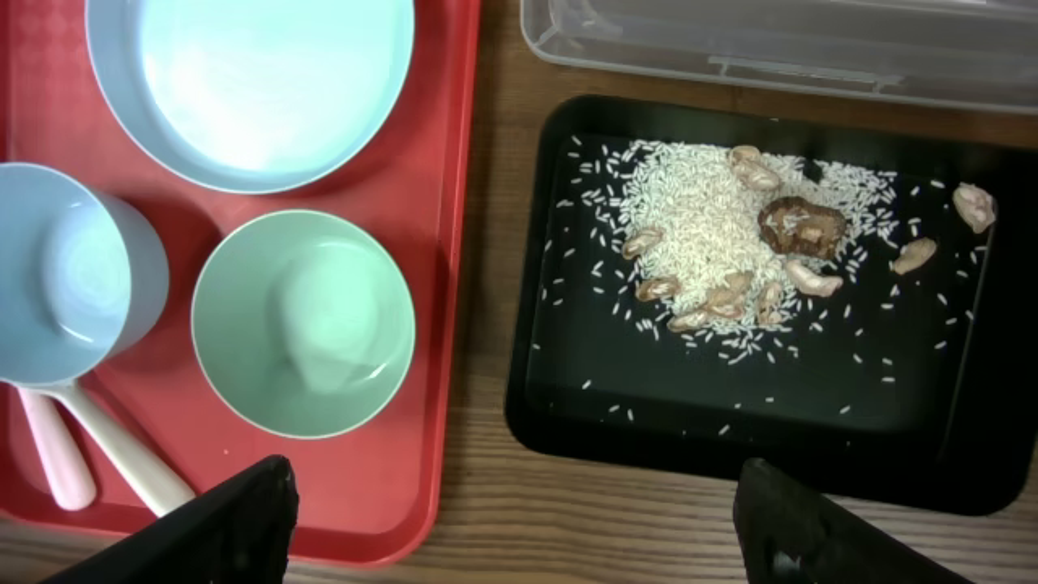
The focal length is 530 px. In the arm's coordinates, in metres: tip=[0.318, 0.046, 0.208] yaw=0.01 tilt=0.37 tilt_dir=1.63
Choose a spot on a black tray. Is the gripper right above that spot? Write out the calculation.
Black tray: at (928, 446)
Spot straight below the gripper: (523, 330)
Gap right in the picture ≈ 0.235 m
Gap up in the picture ≈ -0.067 m
Picture right, in the arm's axes = (cos(yaw), sin(yaw)) = (cos(0.01), sin(0.01)) = (1.000, 0.010)
Picture up, in the arm's axes = (-sin(yaw), cos(yaw)) = (-0.010, 1.000)
Move = gap right × picture right + gap up × picture up = 0.235 × (1.000, 0.010) + (-0.067) × (-0.010, 1.000) = (0.236, -0.065) m
Goal = tip + move = (0.318, 0.046) + (0.236, -0.065) = (0.554, -0.019) m
Distance to move = √(0.236² + (-0.065)²) = 0.245 m
Lined up (within 0.02 m)? 0.245 ≥ 0.02, so no
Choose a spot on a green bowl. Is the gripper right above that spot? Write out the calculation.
Green bowl: at (300, 309)
Spot straight below the gripper: (523, 330)
Gap right in the picture ≈ -0.133 m
Gap up in the picture ≈ 0.010 m
Picture right, in the arm's axes = (cos(yaw), sin(yaw)) = (cos(0.01), sin(0.01)) = (1.000, 0.010)
Picture up, in the arm's axes = (-sin(yaw), cos(yaw)) = (-0.010, 1.000)
Move = gap right × picture right + gap up × picture up = -0.133 × (1.000, 0.010) + 0.010 × (-0.010, 1.000) = (-0.133, 0.009) m
Goal = tip + move = (0.318, 0.046) + (-0.133, 0.009) = (0.185, 0.055) m
Distance to move = √((-0.133)² + 0.009²) = 0.133 m
Lined up (within 0.02 m)? 0.133 ≥ 0.02, so no
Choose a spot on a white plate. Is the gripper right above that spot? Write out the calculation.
White plate: at (250, 83)
Spot straight below the gripper: (523, 330)
Gap right in the picture ≈ -0.160 m
Gap up in the picture ≈ 0.143 m
Picture right, in the arm's axes = (cos(yaw), sin(yaw)) = (cos(0.01), sin(0.01)) = (1.000, 0.010)
Picture up, in the arm's axes = (-sin(yaw), cos(yaw)) = (-0.010, 1.000)
Move = gap right × picture right + gap up × picture up = -0.160 × (1.000, 0.010) + 0.143 × (-0.010, 1.000) = (-0.161, 0.141) m
Goal = tip + move = (0.318, 0.046) + (-0.161, 0.141) = (0.157, 0.187) m
Distance to move = √((-0.161)² + 0.141²) = 0.214 m
Lined up (within 0.02 m)? 0.214 ≥ 0.02, so no
